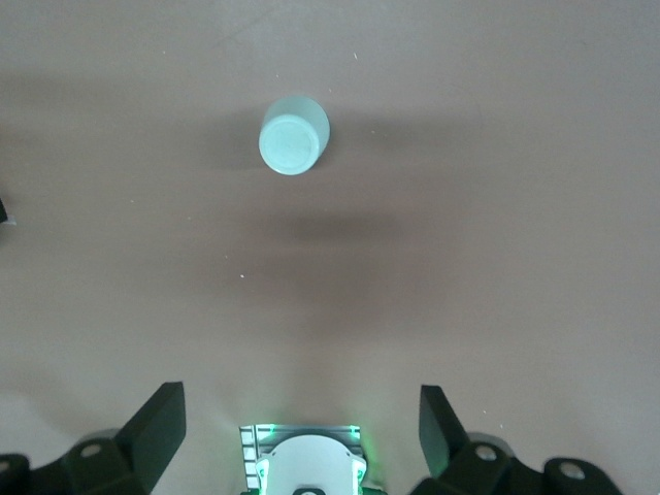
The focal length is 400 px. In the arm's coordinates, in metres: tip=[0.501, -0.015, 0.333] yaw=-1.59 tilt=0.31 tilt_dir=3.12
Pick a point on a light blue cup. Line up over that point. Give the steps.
Light blue cup: at (294, 136)
Spot straight below the gripper: (319, 181)
Error right in the picture ≈ -0.020 m
Error up in the picture ≈ 0.064 m
Picture right, in the arm's axes = (cos(yaw), sin(yaw)) = (cos(-1.59), sin(-1.59)) = (-0.019, -1.000)
Picture up, in the arm's axes = (-sin(yaw), cos(yaw)) = (1.000, -0.019)
Move = error right × picture right + error up × picture up = -0.020 × (-0.019, -1.000) + 0.064 × (1.000, -0.019) = (0.064, 0.019) m
Target = tip + move = (0.501, -0.015) + (0.064, 0.019) = (0.565, 0.004) m
Distance to move = √(0.064² + 0.019²) = 0.067 m
Lined up already (within 0.02 m)? 0.067 ≥ 0.02, so no
